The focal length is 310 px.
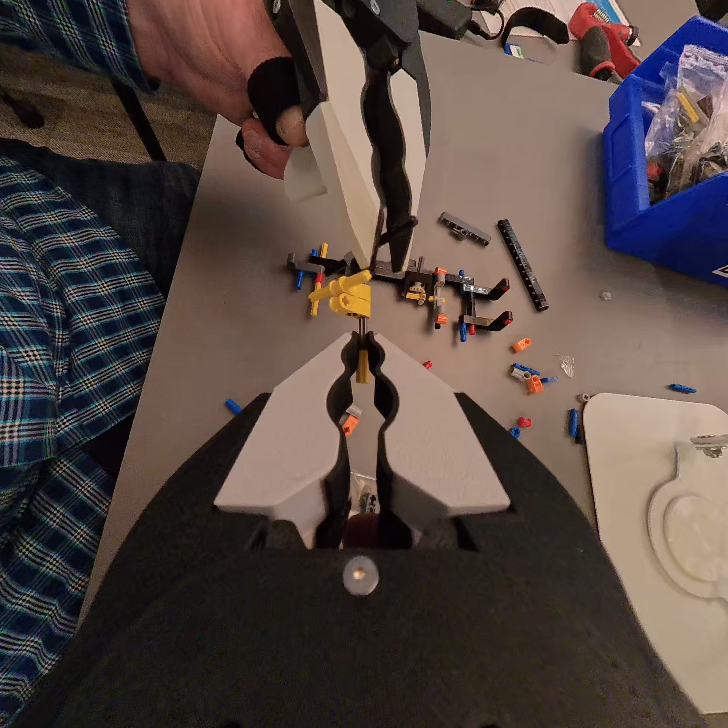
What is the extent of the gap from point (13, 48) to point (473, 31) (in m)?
1.669

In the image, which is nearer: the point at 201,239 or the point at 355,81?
the point at 355,81

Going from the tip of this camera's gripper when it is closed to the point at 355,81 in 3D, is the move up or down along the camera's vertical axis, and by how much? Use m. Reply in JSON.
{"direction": "up", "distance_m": 0.107}

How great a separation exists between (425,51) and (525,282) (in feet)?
1.063

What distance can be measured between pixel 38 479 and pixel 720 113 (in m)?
0.626

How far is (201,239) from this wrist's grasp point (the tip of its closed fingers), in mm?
194

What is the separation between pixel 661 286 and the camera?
333mm

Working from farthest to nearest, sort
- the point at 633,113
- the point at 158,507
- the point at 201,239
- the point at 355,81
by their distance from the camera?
the point at 633,113
the point at 201,239
the point at 355,81
the point at 158,507

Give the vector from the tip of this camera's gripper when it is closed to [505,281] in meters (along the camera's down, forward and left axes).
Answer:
(-0.057, 0.114, -0.123)

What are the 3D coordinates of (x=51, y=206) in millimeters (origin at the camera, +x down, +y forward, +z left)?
(-120, 232, 238)

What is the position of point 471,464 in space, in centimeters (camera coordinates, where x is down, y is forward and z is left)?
(2.4, 7.3, -2.6)

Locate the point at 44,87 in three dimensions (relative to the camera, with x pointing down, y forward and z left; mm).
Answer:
(-964, 1063, 1110)

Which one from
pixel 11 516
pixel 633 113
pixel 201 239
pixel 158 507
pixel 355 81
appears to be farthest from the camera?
pixel 633 113

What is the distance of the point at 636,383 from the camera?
11.48 inches

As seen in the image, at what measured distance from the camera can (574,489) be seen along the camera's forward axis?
0.251m

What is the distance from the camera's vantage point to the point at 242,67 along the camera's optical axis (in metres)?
0.151

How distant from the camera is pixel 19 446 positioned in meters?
0.153

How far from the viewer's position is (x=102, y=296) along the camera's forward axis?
0.235m

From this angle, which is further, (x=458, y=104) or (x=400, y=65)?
(x=458, y=104)

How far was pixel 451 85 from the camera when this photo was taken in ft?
1.199

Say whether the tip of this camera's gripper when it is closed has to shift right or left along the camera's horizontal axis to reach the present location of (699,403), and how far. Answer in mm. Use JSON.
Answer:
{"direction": "right", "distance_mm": 321}

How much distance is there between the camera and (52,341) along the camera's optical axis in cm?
20.9

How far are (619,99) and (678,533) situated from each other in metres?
0.448

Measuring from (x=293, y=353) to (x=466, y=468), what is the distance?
7.57 inches

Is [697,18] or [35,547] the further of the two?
[697,18]

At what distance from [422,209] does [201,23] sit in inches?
8.27

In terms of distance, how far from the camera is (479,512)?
0.063 metres
